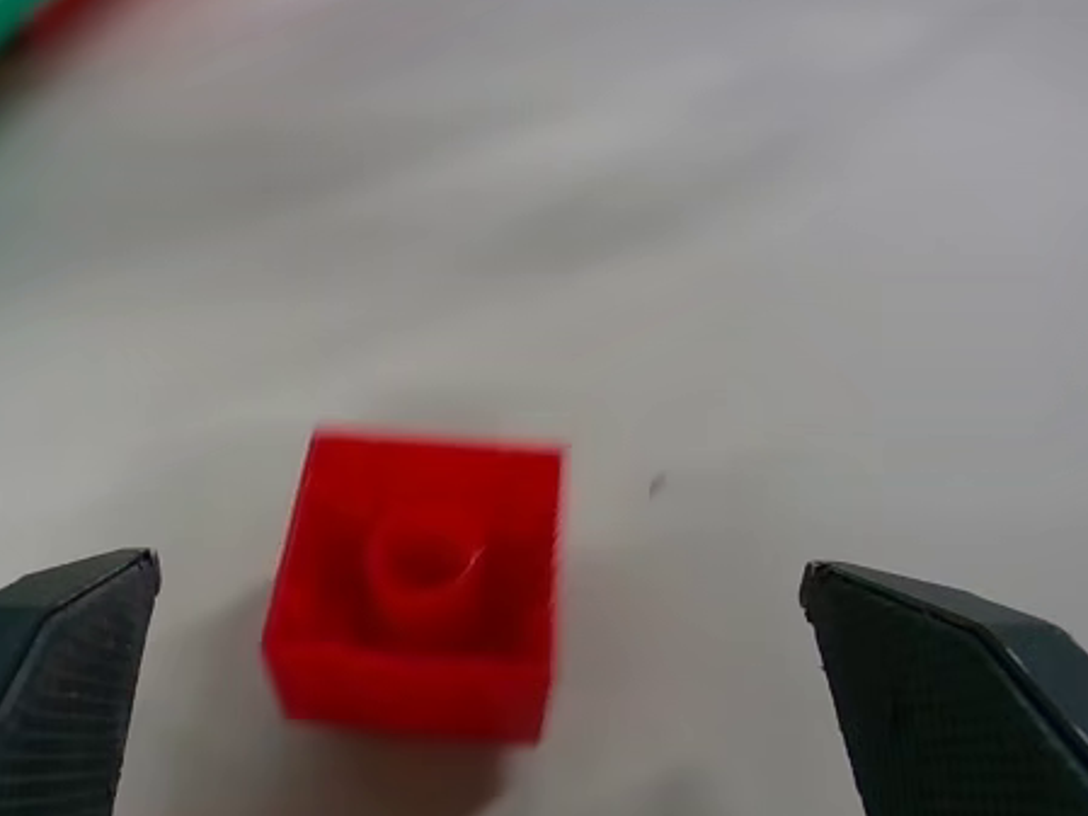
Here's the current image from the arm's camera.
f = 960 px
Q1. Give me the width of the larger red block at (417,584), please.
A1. 3.4 centimeters

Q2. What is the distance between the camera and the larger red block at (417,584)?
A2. 11.9 centimeters

